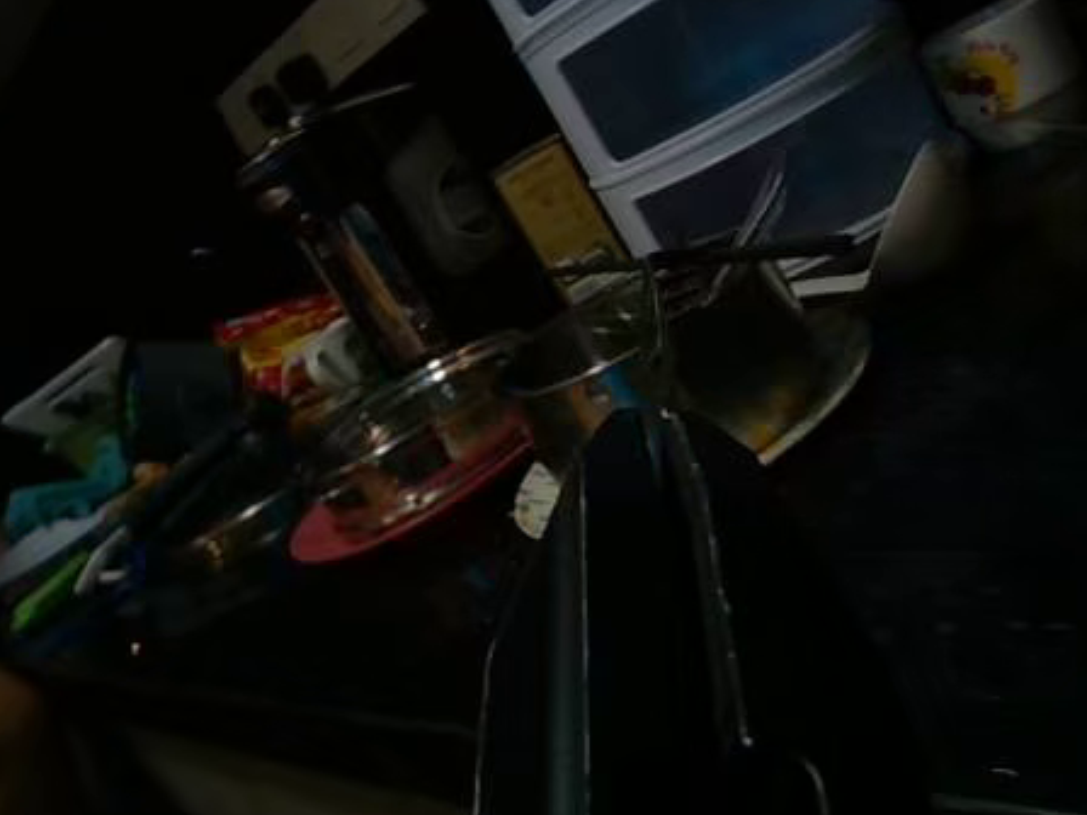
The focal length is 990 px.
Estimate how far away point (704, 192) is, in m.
0.583
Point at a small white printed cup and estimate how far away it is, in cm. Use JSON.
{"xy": [1005, 54], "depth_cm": 58.0}
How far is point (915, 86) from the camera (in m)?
0.579
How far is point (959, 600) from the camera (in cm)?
25.4
